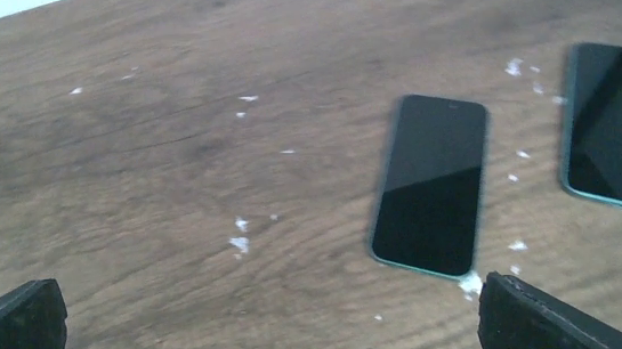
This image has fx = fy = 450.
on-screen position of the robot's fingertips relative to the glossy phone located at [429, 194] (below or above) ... below
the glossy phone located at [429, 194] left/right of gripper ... right
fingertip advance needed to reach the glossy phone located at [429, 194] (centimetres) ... 21.1
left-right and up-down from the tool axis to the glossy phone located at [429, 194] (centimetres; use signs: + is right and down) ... (11.9, 10.2)
